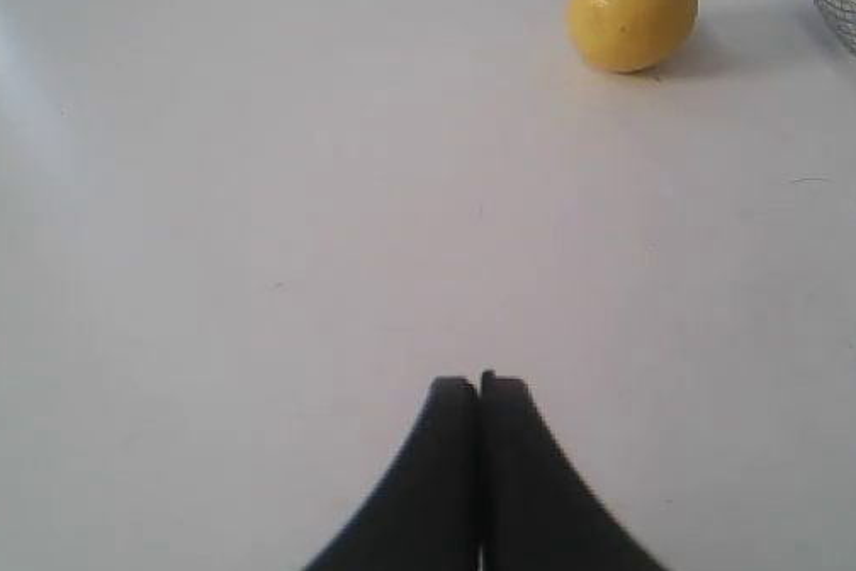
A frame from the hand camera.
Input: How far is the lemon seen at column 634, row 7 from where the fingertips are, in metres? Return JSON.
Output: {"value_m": 0.291}
